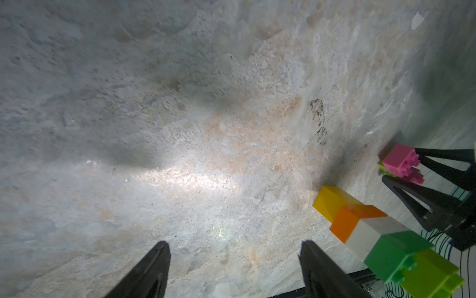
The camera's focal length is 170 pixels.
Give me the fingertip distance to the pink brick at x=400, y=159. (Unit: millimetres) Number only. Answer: 277
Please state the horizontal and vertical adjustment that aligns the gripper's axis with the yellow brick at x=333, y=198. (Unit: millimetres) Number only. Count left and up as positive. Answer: [-120, -51]
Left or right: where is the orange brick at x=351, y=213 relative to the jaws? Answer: right
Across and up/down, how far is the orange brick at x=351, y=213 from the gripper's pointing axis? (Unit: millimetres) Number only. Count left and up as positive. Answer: [-121, -44]
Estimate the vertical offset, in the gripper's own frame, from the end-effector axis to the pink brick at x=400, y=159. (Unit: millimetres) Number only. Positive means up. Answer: -27
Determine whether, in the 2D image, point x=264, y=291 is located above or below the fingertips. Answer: below
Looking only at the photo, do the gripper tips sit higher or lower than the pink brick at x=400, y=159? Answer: lower
